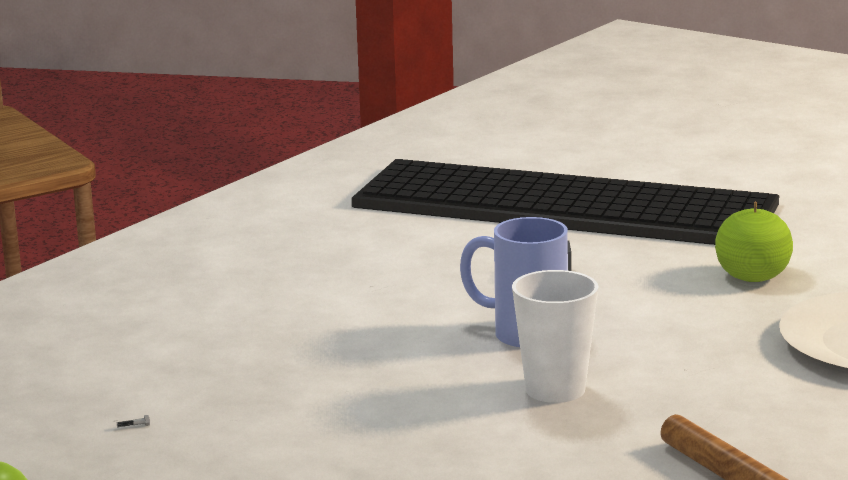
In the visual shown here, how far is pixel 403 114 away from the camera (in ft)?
7.816

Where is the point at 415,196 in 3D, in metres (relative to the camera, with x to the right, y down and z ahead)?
(-0.009, -0.046, 2.056)

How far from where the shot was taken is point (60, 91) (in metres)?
5.017

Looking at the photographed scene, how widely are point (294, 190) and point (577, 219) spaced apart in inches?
13.18

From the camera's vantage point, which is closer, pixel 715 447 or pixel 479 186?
pixel 715 447

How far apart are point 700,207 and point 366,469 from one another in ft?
2.033

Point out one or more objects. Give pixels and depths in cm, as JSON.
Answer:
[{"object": "cup", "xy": [555, 332], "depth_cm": 159.3}]

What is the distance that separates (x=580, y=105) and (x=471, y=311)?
650mm

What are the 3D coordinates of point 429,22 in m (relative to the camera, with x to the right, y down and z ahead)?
(0.011, -0.425, 3.787)

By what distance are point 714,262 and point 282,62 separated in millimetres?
3250

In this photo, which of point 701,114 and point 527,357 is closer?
point 527,357

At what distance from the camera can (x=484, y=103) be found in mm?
2416

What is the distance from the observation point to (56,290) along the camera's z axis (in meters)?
1.884

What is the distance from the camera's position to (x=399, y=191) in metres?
2.072

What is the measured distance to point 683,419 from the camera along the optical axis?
5.029ft

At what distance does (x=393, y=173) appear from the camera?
212.7 cm

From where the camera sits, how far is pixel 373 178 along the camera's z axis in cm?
212.2

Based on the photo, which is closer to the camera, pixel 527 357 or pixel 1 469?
pixel 1 469
